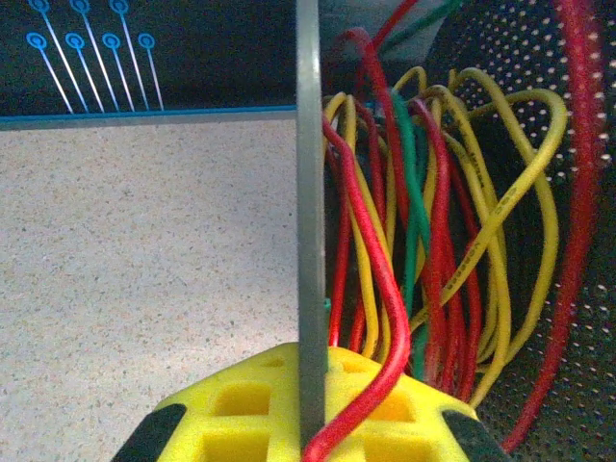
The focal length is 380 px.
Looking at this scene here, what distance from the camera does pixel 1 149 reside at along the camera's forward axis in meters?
0.422

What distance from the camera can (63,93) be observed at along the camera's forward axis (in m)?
0.453

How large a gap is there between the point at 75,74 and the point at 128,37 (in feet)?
0.274

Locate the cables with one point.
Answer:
(424,235)

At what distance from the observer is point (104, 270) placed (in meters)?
0.363

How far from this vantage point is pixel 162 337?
0.339 m

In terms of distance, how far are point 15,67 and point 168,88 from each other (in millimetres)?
162

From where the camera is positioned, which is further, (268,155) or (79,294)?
(268,155)

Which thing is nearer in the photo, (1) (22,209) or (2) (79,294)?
(2) (79,294)

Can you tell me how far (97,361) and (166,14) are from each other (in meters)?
0.357

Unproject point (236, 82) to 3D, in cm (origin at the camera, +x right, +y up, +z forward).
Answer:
(-9.4, 19.4, 49.0)

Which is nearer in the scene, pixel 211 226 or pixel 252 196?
pixel 211 226

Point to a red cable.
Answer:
[393,294]

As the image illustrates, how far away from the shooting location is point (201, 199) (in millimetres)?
421

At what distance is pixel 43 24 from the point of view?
385 millimetres

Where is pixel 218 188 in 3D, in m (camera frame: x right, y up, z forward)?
(-0.104, 0.049, 0.432)

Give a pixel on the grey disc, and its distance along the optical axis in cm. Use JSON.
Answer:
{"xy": [308, 192], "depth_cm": 5.5}

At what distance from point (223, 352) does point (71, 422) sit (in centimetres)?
12.7

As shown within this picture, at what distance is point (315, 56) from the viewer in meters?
0.056

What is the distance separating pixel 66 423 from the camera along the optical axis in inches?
11.60
